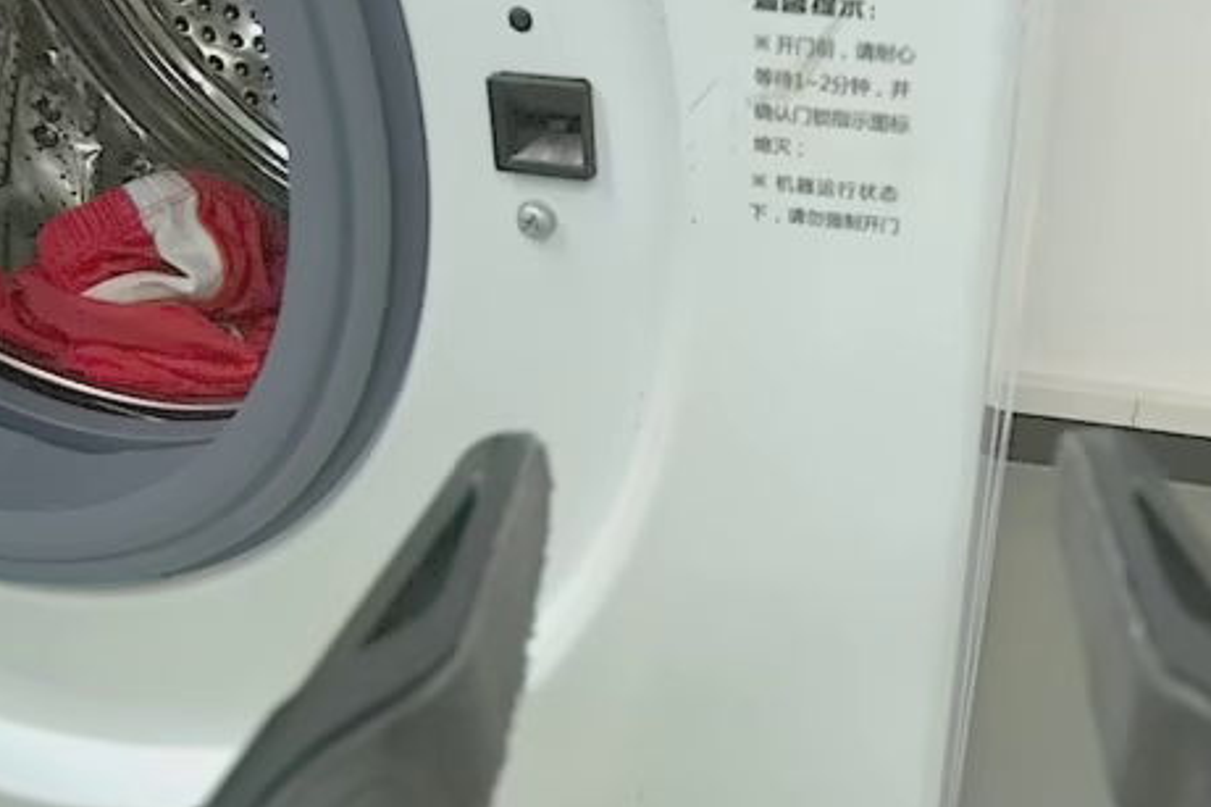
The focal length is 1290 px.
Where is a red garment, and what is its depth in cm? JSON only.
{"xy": [143, 298], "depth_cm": 47.5}
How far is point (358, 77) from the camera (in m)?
0.278
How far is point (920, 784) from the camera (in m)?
0.331
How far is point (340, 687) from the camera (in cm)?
8.3
